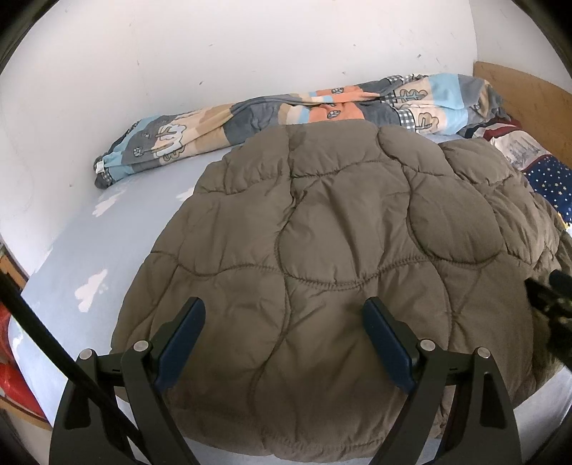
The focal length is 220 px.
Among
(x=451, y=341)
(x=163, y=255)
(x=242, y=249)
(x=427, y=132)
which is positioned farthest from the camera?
(x=427, y=132)

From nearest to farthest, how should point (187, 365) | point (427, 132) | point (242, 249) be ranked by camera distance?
point (187, 365), point (242, 249), point (427, 132)

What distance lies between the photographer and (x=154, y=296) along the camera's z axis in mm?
138

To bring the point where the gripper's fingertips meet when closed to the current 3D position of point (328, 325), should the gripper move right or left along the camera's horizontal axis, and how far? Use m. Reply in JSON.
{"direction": "right", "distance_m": 0.022}

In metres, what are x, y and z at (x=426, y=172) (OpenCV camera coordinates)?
(0.120, -0.056, 0.152)

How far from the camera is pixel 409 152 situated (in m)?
0.166

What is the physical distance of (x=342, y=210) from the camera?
0.460 ft

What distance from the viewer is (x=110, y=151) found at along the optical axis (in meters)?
0.628

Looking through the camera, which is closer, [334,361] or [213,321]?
[334,361]

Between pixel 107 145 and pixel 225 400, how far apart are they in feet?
3.600

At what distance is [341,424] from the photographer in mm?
71

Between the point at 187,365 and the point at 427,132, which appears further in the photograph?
the point at 427,132

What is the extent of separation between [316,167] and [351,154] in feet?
0.108

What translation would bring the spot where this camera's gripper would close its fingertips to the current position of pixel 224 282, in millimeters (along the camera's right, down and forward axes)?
(-39, -7, 5)

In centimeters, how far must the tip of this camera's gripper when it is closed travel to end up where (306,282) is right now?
1.8

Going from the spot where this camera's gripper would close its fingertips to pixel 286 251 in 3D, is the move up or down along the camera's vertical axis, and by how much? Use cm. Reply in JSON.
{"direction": "up", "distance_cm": 2.6}

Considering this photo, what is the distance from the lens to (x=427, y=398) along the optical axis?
41 millimetres

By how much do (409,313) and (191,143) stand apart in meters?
0.731

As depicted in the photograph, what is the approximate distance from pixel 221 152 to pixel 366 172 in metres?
0.587

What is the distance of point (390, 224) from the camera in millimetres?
126

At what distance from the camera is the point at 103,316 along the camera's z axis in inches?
8.78

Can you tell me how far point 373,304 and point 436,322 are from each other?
0.120 ft

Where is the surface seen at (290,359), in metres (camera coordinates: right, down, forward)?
(0.003, 0.060, 0.097)

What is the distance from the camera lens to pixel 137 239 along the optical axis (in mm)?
349

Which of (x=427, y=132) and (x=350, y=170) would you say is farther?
(x=427, y=132)

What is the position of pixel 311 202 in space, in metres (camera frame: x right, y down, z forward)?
(0.019, -0.026, 0.156)

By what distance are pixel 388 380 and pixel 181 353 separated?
0.092m
